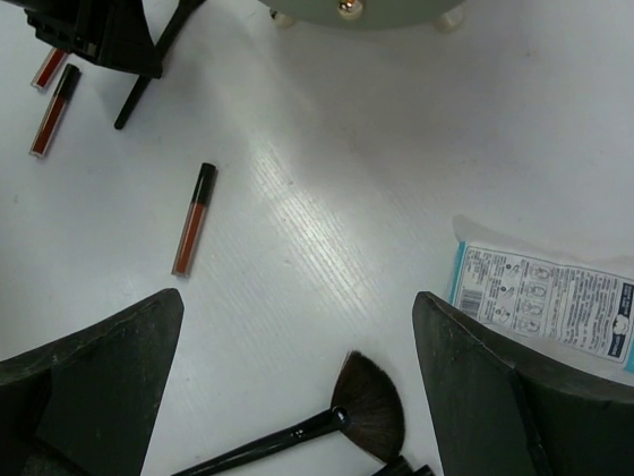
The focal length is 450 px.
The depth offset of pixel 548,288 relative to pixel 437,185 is -3.0 in.
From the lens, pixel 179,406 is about 13.9 in away.
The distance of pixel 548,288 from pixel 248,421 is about 9.3 in.
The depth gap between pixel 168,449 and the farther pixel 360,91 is 2.1 in.
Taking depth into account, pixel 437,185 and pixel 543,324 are 5.4 in apart.
